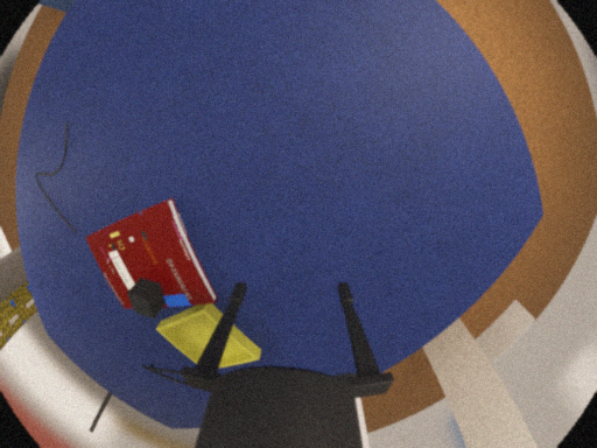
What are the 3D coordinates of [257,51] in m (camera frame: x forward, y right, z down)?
(0.142, -0.037, -0.152)

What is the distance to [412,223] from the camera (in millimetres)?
199

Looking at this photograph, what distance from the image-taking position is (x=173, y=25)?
0.400 ft

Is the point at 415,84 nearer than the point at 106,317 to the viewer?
Yes

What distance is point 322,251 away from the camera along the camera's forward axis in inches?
8.27

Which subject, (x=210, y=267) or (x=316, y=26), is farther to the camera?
(x=210, y=267)

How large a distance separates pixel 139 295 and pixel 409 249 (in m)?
0.31

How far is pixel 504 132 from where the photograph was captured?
0.16 meters

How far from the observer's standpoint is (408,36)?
13.0 centimetres

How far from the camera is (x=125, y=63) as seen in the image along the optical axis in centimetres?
13.2

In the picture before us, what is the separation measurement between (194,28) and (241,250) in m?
0.24

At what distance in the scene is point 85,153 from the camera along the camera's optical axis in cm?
16.6

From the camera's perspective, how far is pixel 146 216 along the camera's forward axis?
0.19 meters

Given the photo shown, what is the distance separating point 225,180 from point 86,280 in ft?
1.17

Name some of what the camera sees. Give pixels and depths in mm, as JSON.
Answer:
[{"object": "book", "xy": [152, 257], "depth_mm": 203}, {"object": "tray", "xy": [201, 331], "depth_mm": 256}, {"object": "cube", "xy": [147, 298], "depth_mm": 188}]

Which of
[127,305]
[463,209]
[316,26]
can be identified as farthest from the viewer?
[127,305]

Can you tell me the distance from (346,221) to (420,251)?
98 millimetres

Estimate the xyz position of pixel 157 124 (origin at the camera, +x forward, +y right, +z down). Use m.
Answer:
(0.163, -0.140, -0.099)
